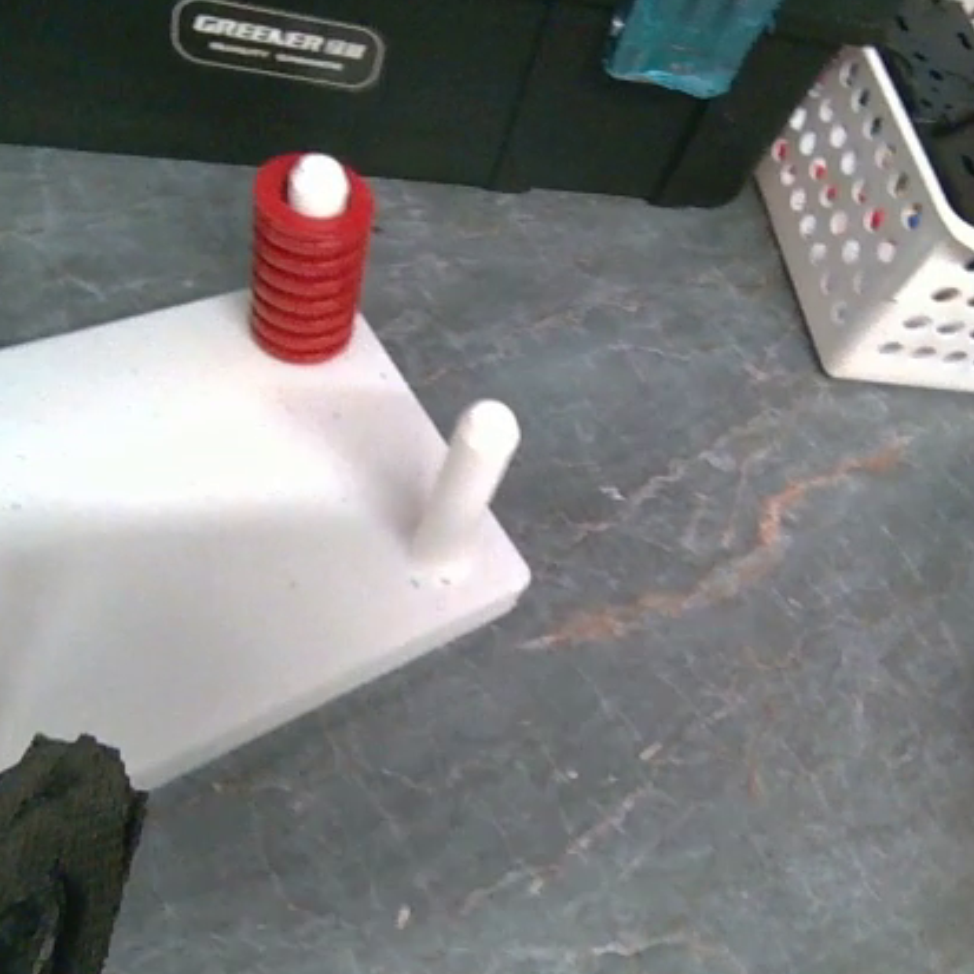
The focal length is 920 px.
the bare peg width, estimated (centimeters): 1.4
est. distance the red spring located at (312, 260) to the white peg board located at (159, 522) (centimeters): 7.6
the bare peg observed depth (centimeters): 21.9
